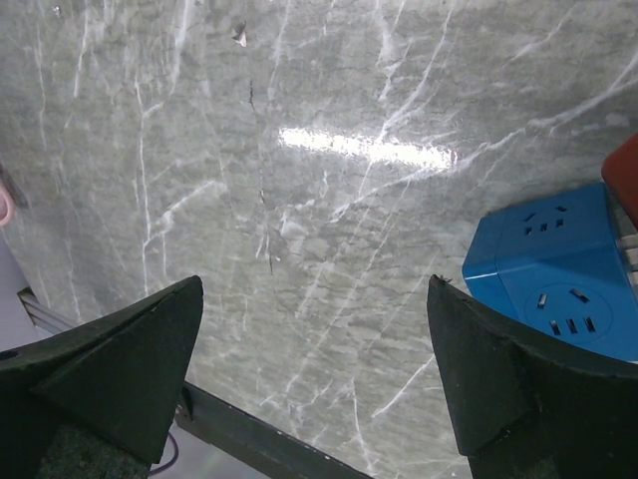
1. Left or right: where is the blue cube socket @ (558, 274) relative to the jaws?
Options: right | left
right
